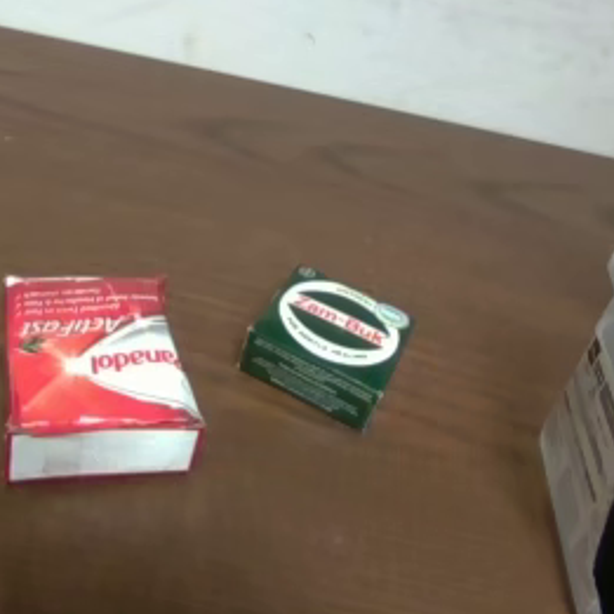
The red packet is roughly 63 millimeters across.
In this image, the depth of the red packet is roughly 267 millimeters.
